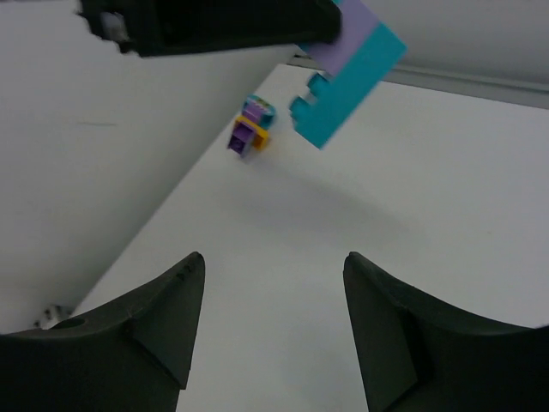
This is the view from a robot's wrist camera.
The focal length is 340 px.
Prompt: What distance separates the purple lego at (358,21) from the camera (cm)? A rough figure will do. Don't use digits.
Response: Fifteen centimetres.

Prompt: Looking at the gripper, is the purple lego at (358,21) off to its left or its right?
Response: Right.

